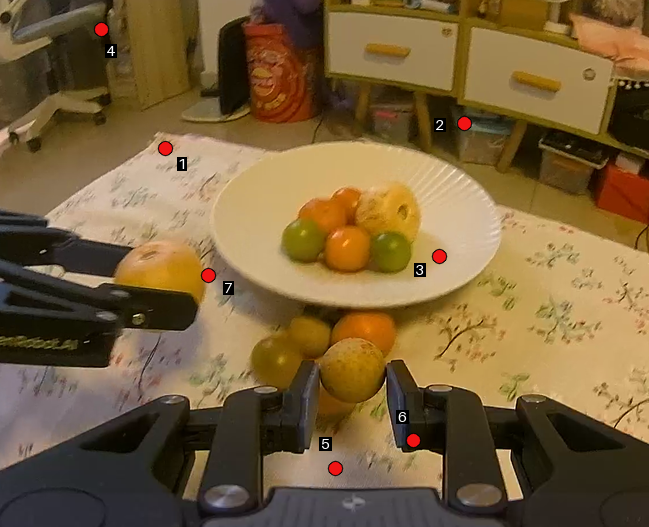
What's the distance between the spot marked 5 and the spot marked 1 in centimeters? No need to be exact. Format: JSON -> {"estimate_cm": 44}
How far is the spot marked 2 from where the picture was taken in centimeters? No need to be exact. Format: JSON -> {"estimate_cm": 108}
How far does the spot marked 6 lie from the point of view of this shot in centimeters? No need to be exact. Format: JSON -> {"estimate_cm": 9}
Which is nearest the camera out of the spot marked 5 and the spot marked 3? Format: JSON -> {"estimate": "spot marked 5"}
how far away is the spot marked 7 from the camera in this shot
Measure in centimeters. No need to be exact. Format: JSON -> {"estimate_cm": 32}
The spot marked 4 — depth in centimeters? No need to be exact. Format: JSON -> {"estimate_cm": 147}
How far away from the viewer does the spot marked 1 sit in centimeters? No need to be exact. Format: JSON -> {"estimate_cm": 49}
